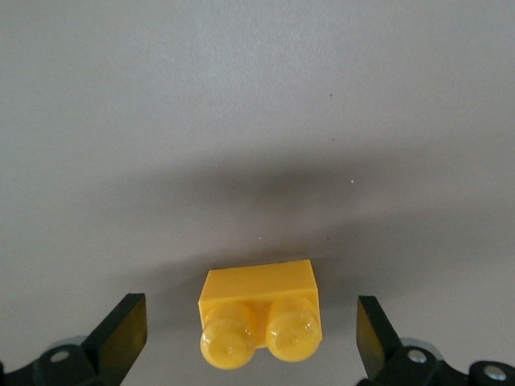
Side to side, the width of the yellow block @ (252, 307) is about 2.4 inches.
